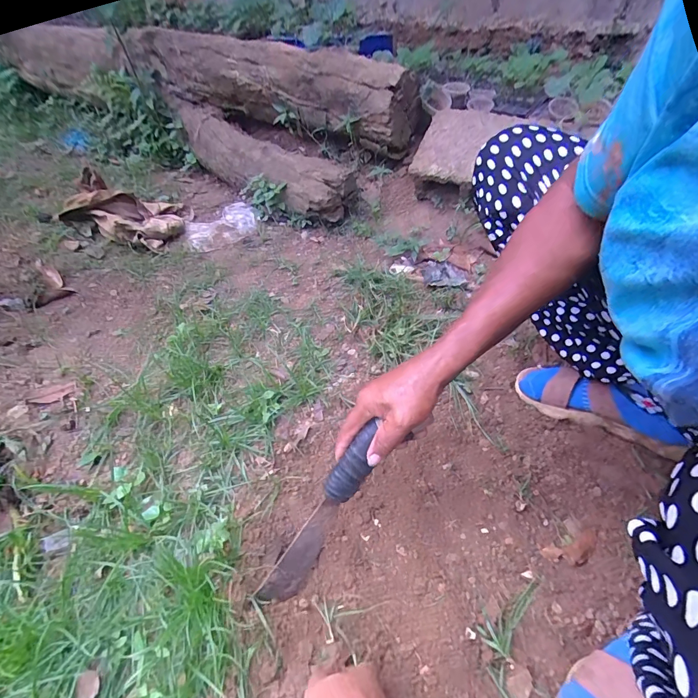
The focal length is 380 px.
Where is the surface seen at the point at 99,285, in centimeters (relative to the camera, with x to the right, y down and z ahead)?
(-56.6, -14.4, 86.9)

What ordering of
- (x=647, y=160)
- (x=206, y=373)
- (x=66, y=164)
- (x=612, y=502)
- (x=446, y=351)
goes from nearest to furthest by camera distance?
(x=647, y=160) < (x=446, y=351) < (x=612, y=502) < (x=206, y=373) < (x=66, y=164)

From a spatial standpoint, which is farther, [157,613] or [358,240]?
[358,240]

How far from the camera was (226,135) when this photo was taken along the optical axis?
1154 mm

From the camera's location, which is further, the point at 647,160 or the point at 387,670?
the point at 387,670

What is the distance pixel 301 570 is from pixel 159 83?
1.460 meters

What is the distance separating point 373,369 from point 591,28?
155.6 centimetres

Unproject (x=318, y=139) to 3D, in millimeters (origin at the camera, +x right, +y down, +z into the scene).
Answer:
(-87, -601, 1103)

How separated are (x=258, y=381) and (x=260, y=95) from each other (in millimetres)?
946

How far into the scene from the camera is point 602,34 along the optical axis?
4.350 ft

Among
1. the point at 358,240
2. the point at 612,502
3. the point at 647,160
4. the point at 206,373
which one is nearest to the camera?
the point at 647,160

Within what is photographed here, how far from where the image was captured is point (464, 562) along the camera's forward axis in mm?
451

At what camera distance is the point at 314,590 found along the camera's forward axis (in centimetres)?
44.3

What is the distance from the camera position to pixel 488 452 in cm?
55.2

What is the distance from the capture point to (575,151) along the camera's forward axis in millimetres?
455

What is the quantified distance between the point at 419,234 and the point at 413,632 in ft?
2.688

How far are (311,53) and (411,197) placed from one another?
497mm

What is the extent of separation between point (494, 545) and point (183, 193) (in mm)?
1276

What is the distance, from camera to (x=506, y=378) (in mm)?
643

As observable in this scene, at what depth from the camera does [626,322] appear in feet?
0.827

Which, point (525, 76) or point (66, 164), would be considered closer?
point (525, 76)

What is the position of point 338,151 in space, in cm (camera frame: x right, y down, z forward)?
(-3.1, -58.5, 113.8)

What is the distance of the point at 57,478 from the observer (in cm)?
54.9
